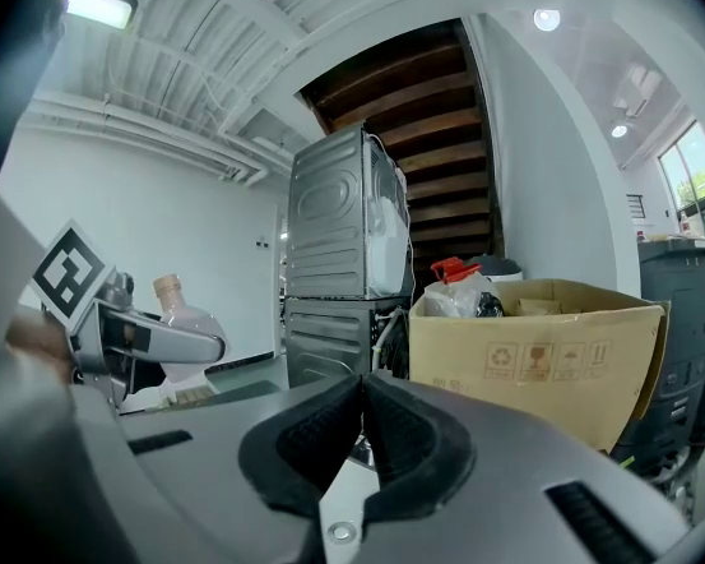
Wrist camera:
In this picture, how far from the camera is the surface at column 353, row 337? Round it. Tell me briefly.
The surface at column 353, row 337 sits 0.74 meters from the camera.
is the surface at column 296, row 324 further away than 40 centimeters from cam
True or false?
True.
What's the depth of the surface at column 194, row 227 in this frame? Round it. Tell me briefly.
The distance from the camera to the surface at column 194, row 227 is 1.68 meters.
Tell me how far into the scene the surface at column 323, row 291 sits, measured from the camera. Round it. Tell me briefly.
The range from the camera to the surface at column 323, row 291 is 0.83 meters.
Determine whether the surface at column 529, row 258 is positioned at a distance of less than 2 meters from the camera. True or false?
True.
